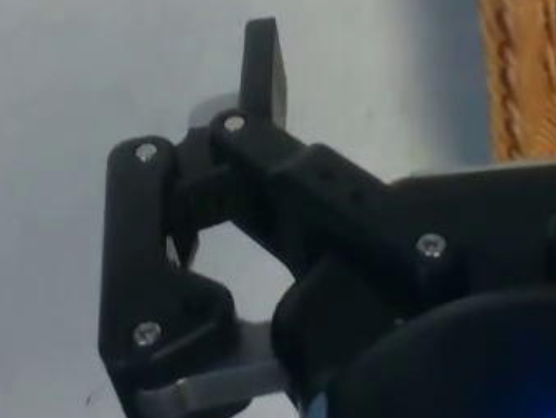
Q1. What distance is point [124, 137] from the camera at?
A1. 46.3 cm.

Q2. What's the camera depth reading for point [56, 303]?
A2. 52.0 cm.

Q3. Point [56, 156] closer than 80 cm to the lens?
A3. Yes.

Q4. In this picture, how far from the camera is point [33, 207]?
A4. 48.5 cm.

Q5. Estimate depth: point [294, 32].
A5. 43.6 cm.

Q6. the depth at point [20, 106]?
A6. 45.2 cm.

